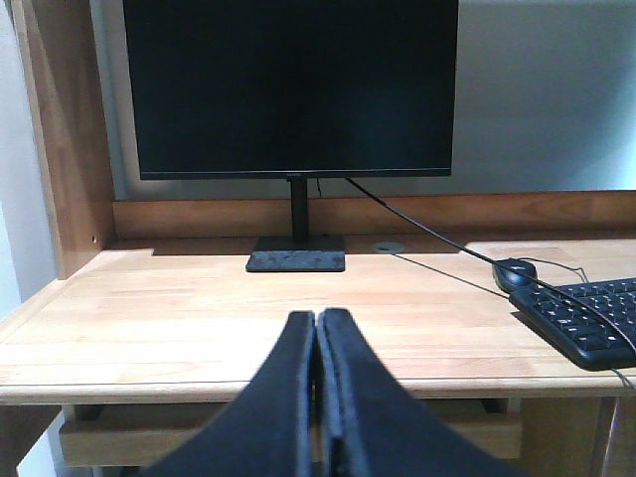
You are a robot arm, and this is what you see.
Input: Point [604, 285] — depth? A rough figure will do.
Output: It's 27 in away.
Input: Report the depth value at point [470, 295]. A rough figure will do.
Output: It's about 29 in away.
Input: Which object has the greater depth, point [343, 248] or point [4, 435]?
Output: Point [343, 248] is the farther one.
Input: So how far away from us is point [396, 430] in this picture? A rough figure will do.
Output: 3 in.
